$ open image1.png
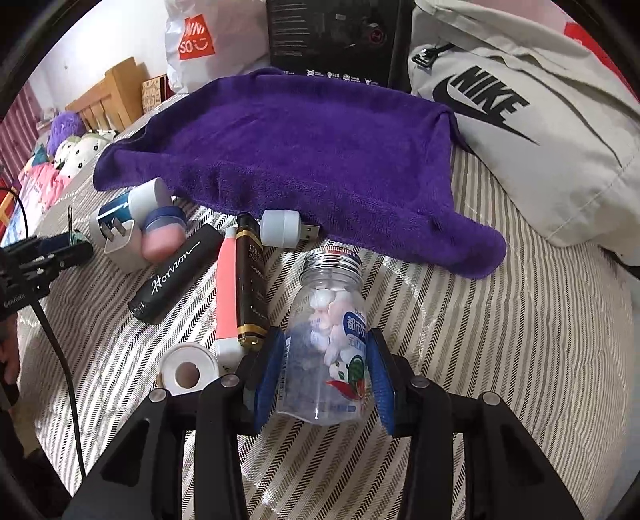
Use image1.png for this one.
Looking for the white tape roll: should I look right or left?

left

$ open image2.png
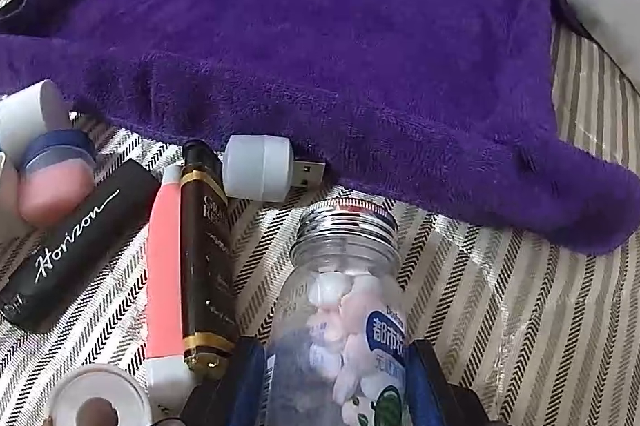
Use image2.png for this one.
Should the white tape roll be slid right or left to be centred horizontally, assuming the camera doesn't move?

right

